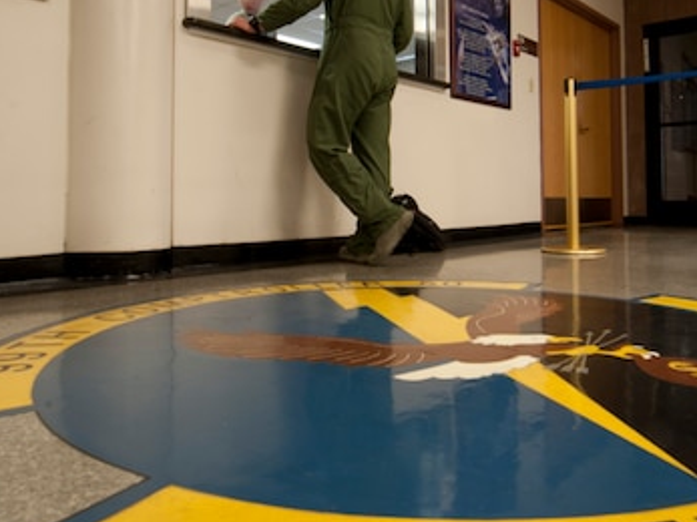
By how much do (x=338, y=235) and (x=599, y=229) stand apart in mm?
2717

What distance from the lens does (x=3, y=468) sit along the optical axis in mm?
676

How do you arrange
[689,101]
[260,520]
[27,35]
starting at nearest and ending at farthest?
[260,520], [27,35], [689,101]

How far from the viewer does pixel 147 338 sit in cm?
121

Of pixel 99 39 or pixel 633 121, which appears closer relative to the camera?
pixel 99 39

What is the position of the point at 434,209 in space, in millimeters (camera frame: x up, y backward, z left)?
(294, -3389, -490)

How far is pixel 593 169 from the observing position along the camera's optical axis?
5.13 meters

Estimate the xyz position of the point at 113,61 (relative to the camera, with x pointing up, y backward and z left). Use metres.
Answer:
(0.66, -2.05, 0.75)

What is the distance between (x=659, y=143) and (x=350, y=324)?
16.7ft

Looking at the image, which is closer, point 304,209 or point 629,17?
point 304,209

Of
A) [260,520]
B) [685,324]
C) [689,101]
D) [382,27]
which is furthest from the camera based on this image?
[689,101]

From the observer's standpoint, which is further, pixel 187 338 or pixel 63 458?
pixel 187 338

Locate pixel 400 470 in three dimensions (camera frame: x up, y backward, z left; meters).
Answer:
(-0.19, -0.61, -0.05)

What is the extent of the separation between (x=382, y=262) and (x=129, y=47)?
3.86 feet

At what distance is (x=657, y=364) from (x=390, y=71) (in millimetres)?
1878

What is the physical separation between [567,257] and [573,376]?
180 cm

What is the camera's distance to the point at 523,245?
130 inches

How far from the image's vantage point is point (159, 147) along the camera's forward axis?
2.17 metres

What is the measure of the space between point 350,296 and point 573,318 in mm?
585

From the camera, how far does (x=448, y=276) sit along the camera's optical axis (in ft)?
6.71

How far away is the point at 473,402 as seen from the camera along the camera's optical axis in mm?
779

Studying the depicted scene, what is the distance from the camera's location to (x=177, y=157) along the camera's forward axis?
2308 millimetres

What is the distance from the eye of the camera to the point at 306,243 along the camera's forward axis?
108 inches
